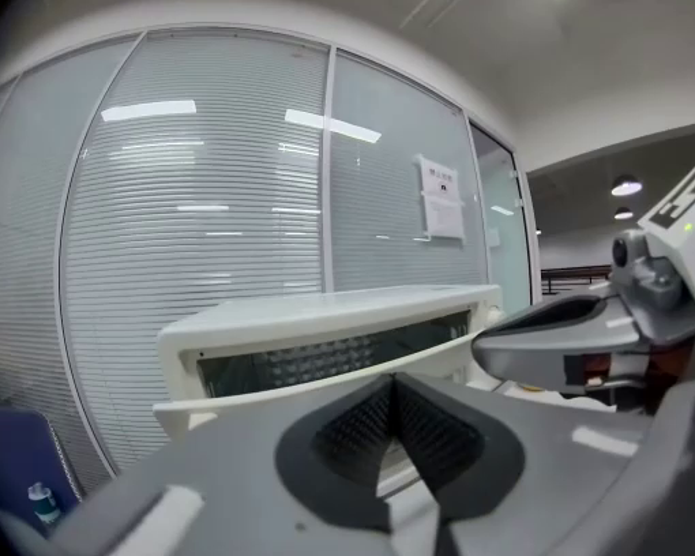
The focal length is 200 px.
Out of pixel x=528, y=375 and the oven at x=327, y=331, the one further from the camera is the oven at x=327, y=331.
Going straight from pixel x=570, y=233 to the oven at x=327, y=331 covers 691.5 centimeters.
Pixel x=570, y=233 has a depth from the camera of 350.5 centimeters.
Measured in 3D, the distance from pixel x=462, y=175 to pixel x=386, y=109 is 63.4 centimeters.
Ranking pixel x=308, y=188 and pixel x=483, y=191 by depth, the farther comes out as pixel x=483, y=191.
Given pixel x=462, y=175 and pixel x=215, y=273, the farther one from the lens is pixel x=462, y=175.
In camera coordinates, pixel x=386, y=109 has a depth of 91.5 centimeters.
